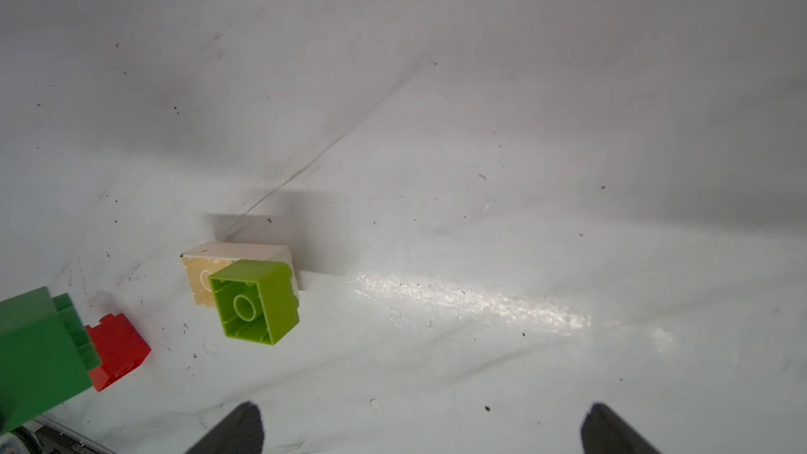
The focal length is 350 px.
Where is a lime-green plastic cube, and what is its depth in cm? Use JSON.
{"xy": [254, 292], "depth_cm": 16.7}
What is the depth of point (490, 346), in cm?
17.1
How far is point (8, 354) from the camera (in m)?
0.116
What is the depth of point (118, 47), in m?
0.202
